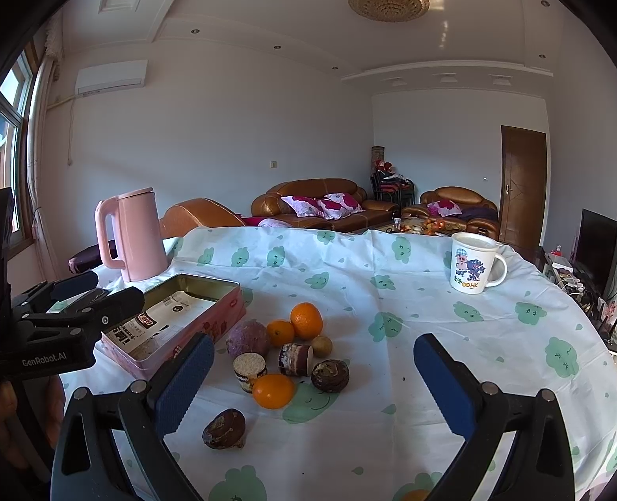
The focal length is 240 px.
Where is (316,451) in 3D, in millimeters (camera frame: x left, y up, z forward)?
(-6, -161, 144)

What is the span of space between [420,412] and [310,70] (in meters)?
4.259

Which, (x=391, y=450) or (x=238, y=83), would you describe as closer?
(x=391, y=450)

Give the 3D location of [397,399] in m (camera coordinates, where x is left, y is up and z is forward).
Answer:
(-0.085, -0.141, 0.187)

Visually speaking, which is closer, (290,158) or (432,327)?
(432,327)

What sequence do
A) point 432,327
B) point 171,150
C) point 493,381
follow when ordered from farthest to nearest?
point 171,150, point 432,327, point 493,381

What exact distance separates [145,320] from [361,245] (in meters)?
0.451

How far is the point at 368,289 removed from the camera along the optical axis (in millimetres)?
395

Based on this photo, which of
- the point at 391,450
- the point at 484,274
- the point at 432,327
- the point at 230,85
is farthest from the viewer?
the point at 230,85

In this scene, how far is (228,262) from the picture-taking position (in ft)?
1.843

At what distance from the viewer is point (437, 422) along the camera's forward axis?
15.4 cm

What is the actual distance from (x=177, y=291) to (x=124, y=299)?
30.4 cm

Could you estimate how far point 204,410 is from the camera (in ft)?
0.592

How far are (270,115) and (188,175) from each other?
1389mm

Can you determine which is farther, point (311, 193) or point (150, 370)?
point (311, 193)

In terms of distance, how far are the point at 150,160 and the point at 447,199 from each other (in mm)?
4166

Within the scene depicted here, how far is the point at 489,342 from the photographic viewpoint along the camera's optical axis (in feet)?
0.792

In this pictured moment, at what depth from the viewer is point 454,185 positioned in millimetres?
3657

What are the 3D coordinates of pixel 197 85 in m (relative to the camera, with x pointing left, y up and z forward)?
(1.271, 1.925, 2.093)

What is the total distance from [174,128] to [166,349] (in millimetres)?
2690

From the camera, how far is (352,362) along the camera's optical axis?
0.247 m

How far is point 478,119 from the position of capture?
9.808 ft

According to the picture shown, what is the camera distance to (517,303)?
27.8cm
